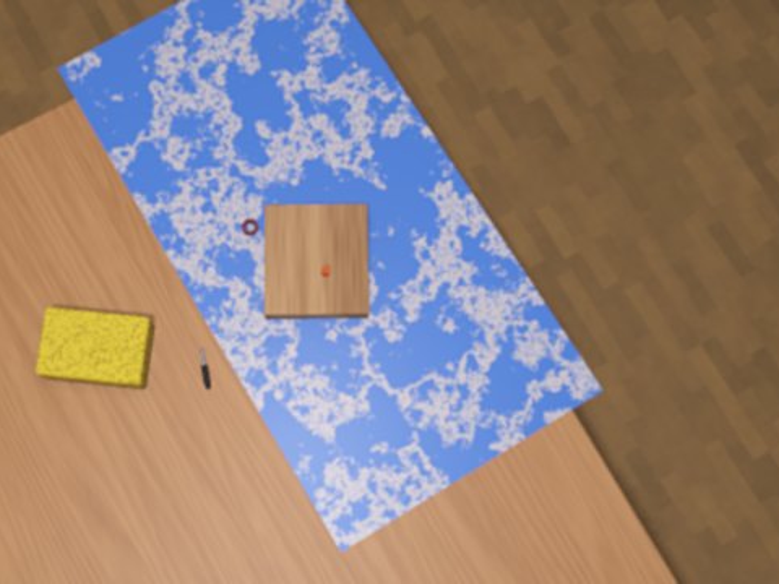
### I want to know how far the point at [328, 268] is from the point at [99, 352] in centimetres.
24.1 cm

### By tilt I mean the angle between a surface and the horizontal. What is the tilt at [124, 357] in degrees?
0°

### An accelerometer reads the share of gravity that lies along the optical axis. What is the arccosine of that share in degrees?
13°

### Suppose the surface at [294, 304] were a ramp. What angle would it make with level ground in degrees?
0°

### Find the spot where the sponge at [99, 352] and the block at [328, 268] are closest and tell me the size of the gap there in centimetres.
11.3 cm

